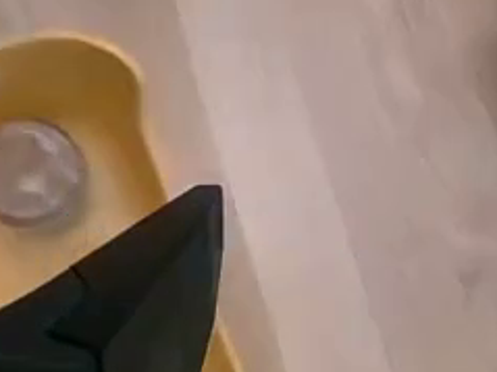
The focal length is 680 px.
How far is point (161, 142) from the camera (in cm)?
31.2
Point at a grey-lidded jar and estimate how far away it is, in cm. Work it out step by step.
Pixel: (28, 169)
Opposite edges: (27, 121), (27, 225)
Size in pixels = 225 - 121 = 104 px
Actual size ~ 3.7 cm
Distance = focal length * actual size / size in pixels = 680 * 3.7 / 104 = 24.2 cm
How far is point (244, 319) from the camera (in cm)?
30.0
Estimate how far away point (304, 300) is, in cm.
30.8
